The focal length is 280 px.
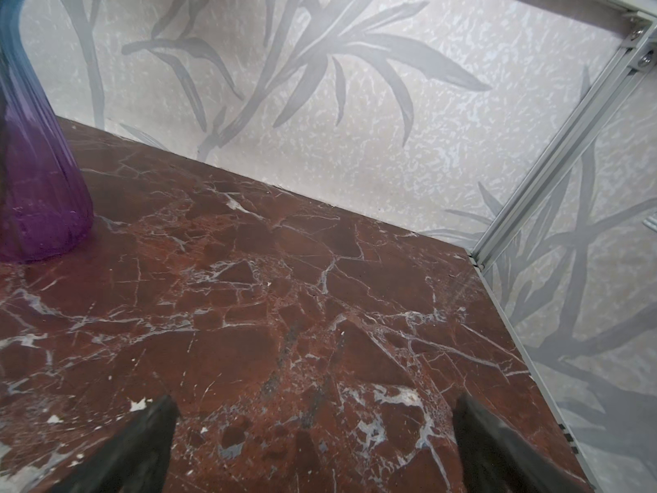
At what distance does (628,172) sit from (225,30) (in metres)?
0.614

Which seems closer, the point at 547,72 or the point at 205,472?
the point at 205,472

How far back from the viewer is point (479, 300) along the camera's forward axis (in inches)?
17.64

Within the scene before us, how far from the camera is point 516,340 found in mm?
405

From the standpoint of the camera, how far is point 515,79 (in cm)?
45.6

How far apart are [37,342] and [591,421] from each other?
1.922 ft

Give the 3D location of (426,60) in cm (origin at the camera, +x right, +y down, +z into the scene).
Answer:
(15.3, -27.5, 45.0)

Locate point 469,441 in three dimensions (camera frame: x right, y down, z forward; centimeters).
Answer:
(4.2, 5.5, 8.6)

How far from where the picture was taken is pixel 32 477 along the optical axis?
0.503ft

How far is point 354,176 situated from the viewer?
21.81 inches

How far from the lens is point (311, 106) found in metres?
0.492

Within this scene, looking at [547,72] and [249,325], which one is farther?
[547,72]

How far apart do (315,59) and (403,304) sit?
1.272ft

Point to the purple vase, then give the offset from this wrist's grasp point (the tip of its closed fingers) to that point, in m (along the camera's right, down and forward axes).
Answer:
[7, 171], offset (-0.261, -0.110, 0.120)

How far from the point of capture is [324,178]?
557 mm

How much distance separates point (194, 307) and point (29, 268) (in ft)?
0.523

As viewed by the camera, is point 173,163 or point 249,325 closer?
point 249,325

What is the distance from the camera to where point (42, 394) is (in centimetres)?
18.3
